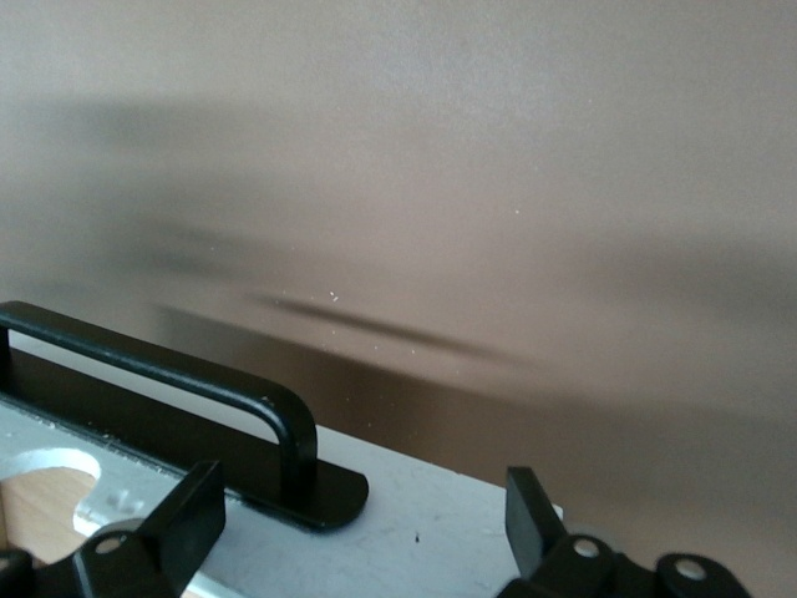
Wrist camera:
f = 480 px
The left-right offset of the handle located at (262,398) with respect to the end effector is 3.2 centimeters to the left.
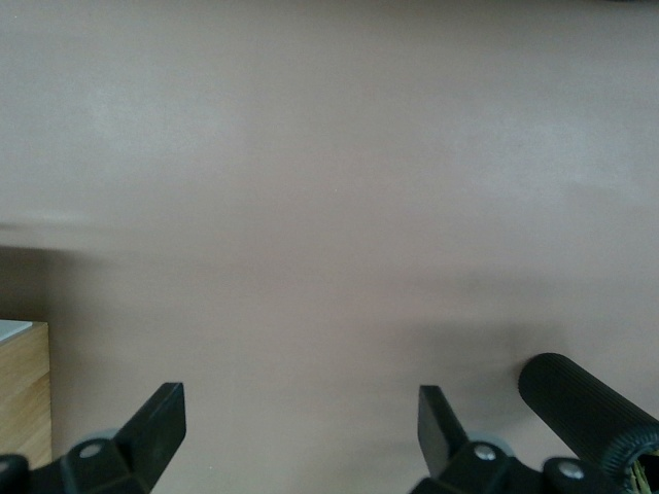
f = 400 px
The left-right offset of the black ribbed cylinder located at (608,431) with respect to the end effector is 32.3 centimeters to the right.
